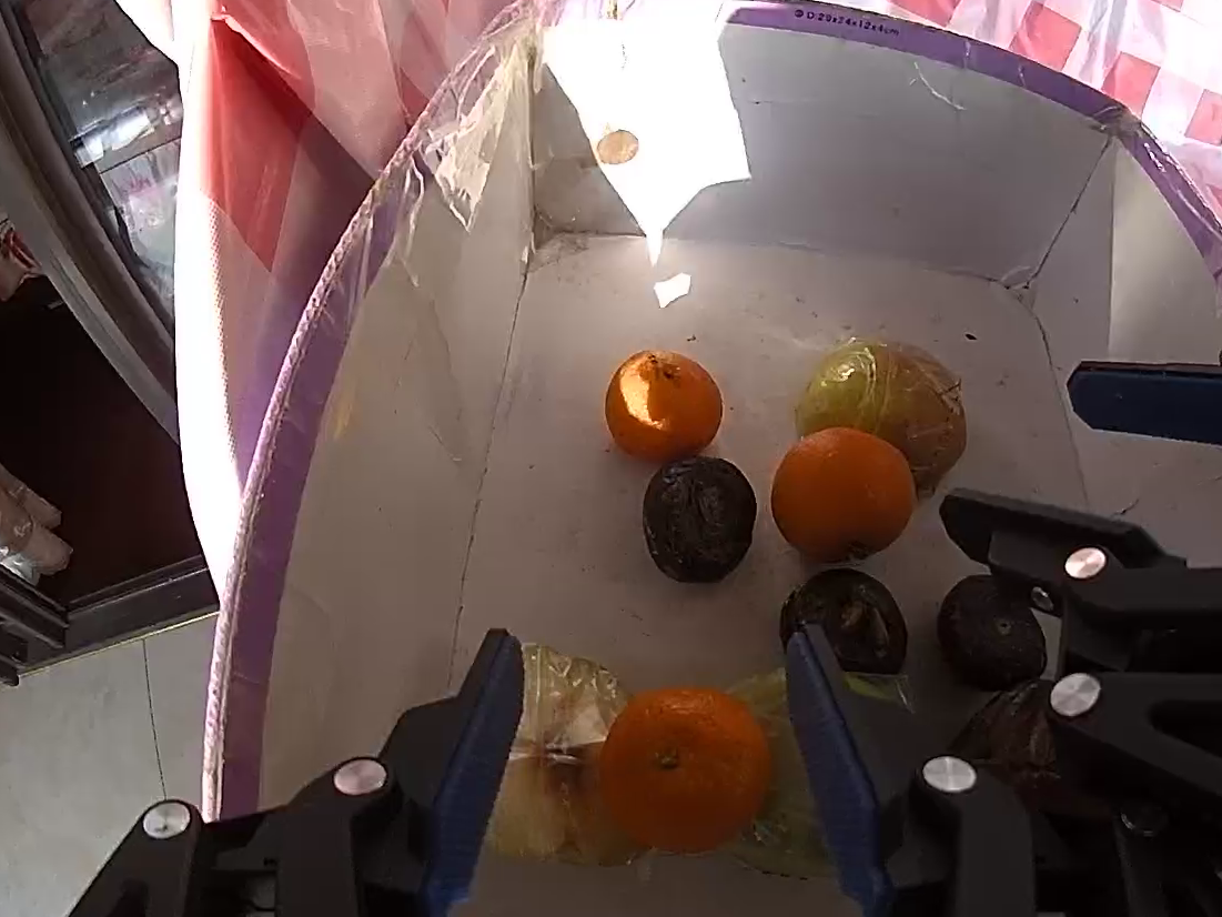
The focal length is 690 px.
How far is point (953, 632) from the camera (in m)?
0.195
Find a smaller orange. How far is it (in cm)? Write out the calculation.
Pixel: (664, 404)
Edge pixels: (603, 407), (724, 407)
Apparent size = 724 - 603 = 121 px
True size: about 4.1 cm
Distance = focal length * true size / apparent size = 690 * 4.1 / 121 = 23.4 cm
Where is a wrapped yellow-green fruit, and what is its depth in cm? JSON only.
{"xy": [884, 410], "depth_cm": 22.4}
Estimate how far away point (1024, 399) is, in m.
0.270
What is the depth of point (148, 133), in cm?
104.1
